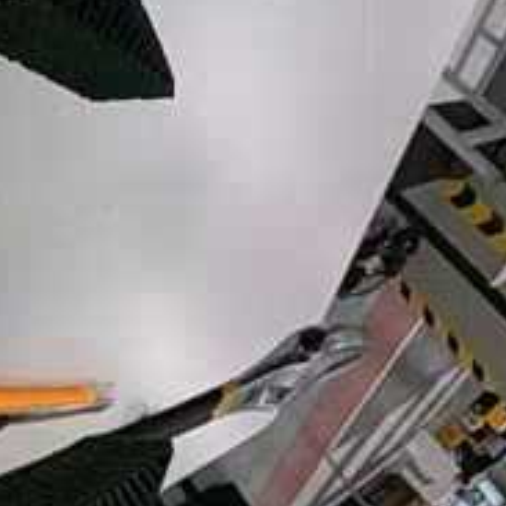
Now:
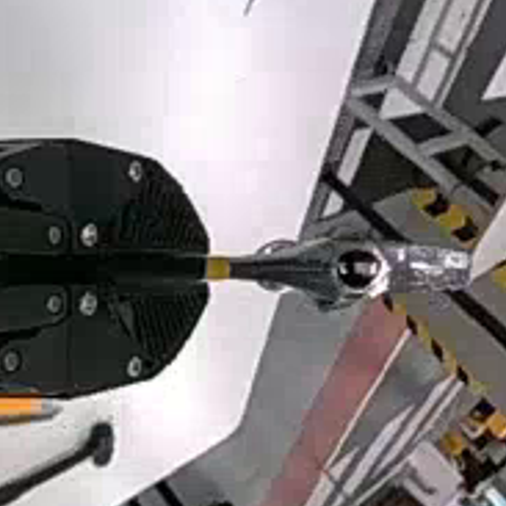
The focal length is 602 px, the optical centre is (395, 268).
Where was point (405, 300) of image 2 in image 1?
[425, 292]
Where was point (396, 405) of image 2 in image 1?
[401, 394]
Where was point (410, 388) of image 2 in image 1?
[415, 379]
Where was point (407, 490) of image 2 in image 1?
[404, 478]
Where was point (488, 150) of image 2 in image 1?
out of view
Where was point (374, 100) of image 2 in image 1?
hidden
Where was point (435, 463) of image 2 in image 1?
[434, 453]
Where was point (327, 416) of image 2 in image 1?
[334, 401]
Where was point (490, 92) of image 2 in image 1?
out of view
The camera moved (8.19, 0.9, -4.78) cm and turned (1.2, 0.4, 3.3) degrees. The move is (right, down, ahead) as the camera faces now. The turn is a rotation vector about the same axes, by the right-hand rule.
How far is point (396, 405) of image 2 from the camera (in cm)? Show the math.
In image 1: (401, 394)
Lens distortion: small
Corrected for the turn = (401, 394) rotated by (-1.2, -0.4, -3.3) degrees = (404, 407)
Disparity in x = 404 - 396 = 8 px, too small to triangulate
Depth: about 616.3 cm
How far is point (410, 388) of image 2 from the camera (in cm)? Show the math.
In image 1: (415, 379)
Lens distortion: small
Corrected for the turn = (415, 379) rotated by (-1.2, -0.4, -3.3) degrees = (418, 391)
Disparity in x = 418 - 410 = 8 px, too small to triangulate
Depth: about 612.3 cm
